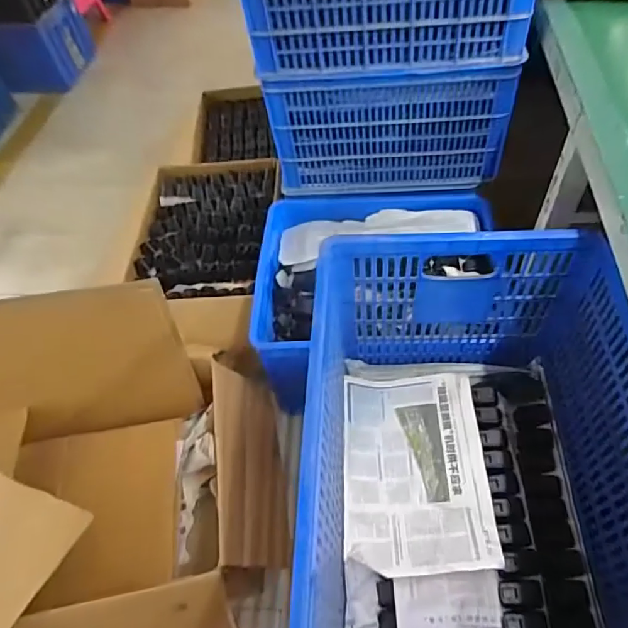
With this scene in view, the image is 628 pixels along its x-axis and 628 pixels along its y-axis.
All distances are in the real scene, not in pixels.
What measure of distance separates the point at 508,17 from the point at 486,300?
57.1 cm

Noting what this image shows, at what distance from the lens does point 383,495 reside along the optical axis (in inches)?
33.38

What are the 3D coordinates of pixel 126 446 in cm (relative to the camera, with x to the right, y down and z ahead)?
(-42.2, 31.0, 112.4)

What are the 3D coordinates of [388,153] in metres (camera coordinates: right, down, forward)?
(0.198, -0.404, 1.227)

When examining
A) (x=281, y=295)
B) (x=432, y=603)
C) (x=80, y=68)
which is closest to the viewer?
(x=432, y=603)

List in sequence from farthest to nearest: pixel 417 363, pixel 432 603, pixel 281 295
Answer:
pixel 281 295 > pixel 417 363 > pixel 432 603

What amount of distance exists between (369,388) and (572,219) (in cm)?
52.3

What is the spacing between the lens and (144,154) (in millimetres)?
2092

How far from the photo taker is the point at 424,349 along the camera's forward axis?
981 millimetres

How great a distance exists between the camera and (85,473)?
1089 millimetres

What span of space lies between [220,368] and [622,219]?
2.540ft

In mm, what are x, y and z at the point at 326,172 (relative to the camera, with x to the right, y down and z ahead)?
(41, -358, 1250)

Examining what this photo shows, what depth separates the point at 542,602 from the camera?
2.313 feet

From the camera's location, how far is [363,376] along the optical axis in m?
1.00

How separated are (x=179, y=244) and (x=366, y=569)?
3.257 feet

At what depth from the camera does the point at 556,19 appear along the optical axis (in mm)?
949

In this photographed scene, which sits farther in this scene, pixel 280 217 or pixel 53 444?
pixel 280 217

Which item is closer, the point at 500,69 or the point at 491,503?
the point at 491,503

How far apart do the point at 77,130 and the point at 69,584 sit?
6.154ft

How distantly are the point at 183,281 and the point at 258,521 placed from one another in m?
0.70

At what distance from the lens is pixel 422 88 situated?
108.9cm

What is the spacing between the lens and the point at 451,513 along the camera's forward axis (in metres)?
0.81

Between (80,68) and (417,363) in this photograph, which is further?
(80,68)
